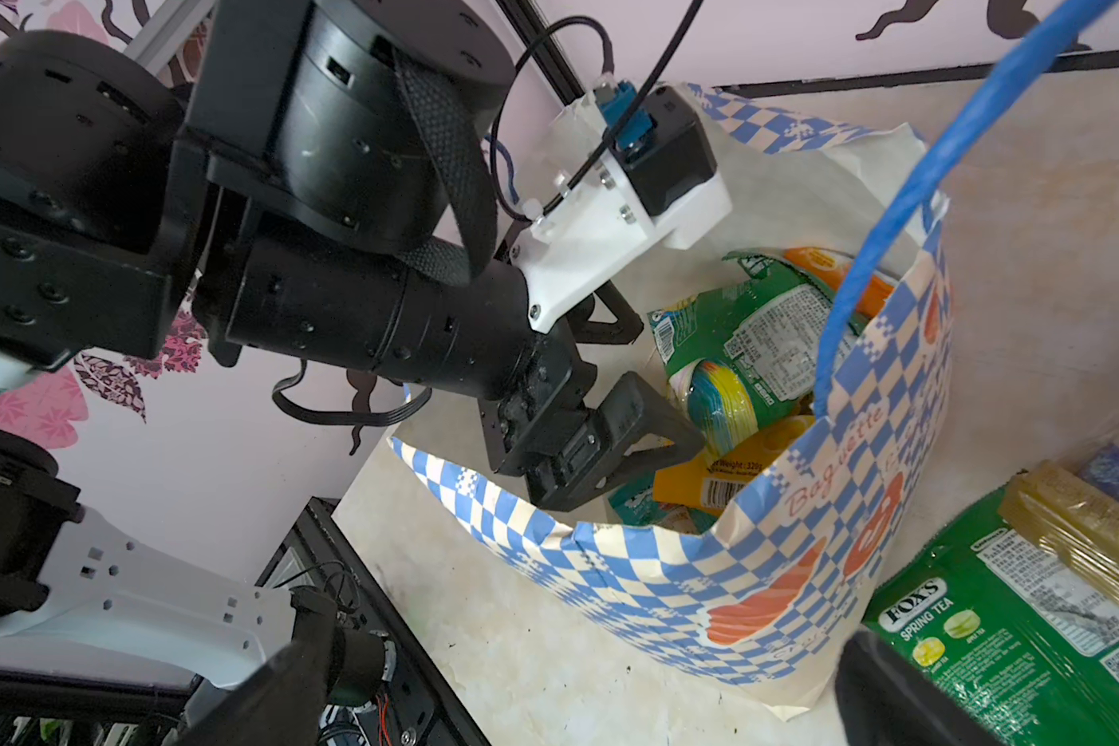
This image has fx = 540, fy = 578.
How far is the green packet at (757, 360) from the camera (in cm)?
37.5
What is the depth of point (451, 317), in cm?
20.6
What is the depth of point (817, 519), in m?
0.19
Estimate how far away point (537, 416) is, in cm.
21.8
